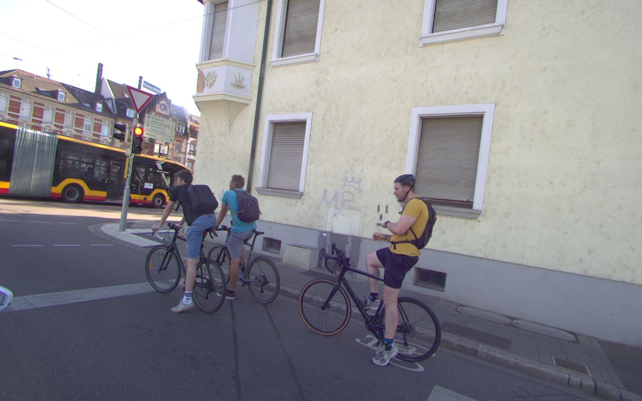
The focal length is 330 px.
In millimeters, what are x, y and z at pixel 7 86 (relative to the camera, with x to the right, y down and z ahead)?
(-41152, -15480, 43177)

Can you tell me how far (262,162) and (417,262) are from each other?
625 cm

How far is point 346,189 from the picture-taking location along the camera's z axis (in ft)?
24.8

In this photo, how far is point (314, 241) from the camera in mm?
7829

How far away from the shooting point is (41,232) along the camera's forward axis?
8418mm

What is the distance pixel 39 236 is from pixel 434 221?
8.99 m

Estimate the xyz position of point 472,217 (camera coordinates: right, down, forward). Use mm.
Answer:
(2764, 146, 6085)

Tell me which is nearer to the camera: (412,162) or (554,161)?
(554,161)

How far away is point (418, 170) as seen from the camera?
6875 millimetres

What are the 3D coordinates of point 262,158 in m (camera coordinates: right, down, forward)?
(-1.61, -1.33, 8.90)

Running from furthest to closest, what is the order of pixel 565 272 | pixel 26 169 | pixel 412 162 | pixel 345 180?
1. pixel 26 169
2. pixel 345 180
3. pixel 412 162
4. pixel 565 272

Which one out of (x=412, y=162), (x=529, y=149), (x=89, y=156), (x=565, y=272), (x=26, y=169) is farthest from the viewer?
(x=89, y=156)

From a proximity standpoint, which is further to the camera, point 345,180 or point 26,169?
point 26,169

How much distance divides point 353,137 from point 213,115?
4728 millimetres

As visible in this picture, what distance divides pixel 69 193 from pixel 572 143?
20.4 metres

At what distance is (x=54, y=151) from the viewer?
16.0 metres

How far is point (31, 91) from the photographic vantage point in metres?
45.7

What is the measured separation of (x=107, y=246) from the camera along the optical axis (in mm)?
7790

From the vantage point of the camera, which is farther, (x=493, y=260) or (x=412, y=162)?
(x=412, y=162)

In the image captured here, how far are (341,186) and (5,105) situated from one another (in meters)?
56.5

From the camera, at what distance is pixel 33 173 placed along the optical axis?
1521cm

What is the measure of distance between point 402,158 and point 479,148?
1457 millimetres

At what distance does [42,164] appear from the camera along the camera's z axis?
15468mm
